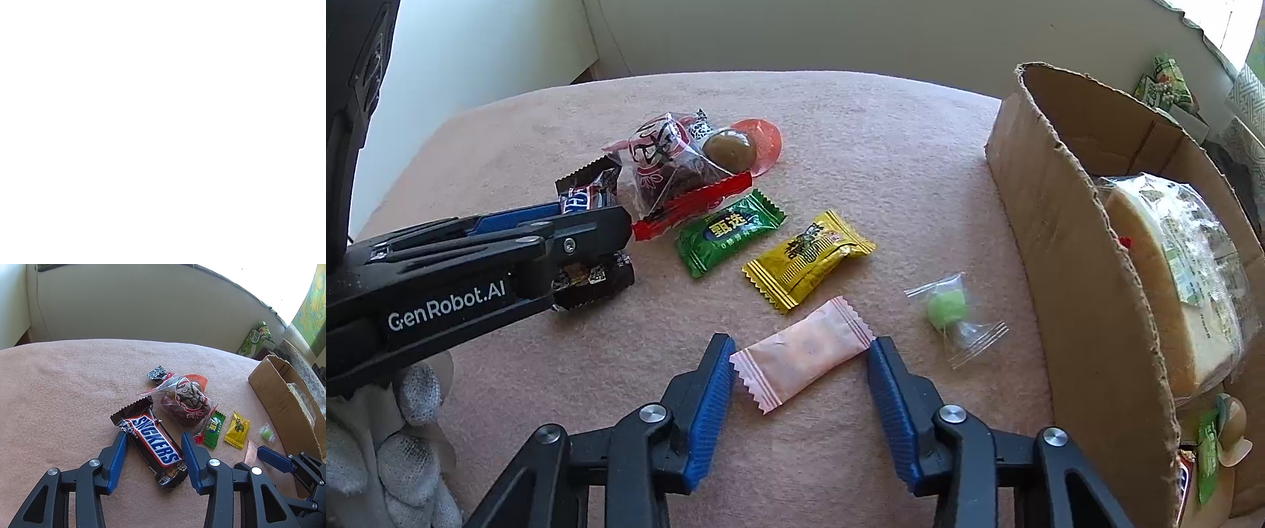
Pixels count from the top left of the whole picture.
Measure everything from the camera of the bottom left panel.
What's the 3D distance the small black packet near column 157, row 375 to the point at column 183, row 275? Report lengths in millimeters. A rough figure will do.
527mm
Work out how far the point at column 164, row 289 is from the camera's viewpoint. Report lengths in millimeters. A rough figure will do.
464mm
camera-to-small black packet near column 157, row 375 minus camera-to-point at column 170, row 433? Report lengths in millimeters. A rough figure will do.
34mm
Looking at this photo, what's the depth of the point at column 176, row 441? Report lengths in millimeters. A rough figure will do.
133mm
